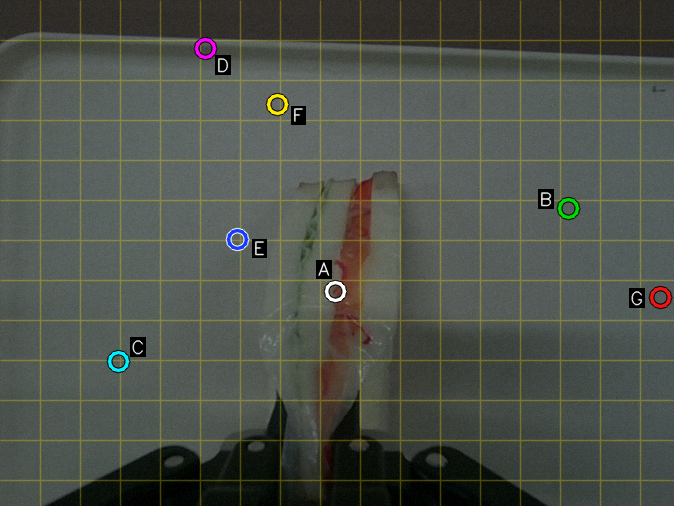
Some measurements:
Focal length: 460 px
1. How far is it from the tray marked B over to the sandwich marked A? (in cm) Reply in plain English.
roughly 13.4 centimetres
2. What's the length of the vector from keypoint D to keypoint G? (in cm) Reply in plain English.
Close to 24.8 centimetres.
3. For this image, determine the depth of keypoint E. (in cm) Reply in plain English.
It's 22.7 centimetres away.
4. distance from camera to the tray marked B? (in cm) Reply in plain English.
About 21.6 centimetres from the camera.
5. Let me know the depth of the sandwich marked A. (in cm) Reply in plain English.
The sandwich marked A sits about 14.8 centimetres away.
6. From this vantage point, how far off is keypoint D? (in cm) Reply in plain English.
Its depth is about 22.6 centimetres.
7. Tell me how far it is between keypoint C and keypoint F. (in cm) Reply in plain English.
About 14.8 centimetres apart.
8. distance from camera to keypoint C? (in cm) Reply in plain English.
Somewhere near 23.1 centimetres.
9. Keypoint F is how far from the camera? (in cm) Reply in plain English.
I'd estimate 22.6 centimetres.
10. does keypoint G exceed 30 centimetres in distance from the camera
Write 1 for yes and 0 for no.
0
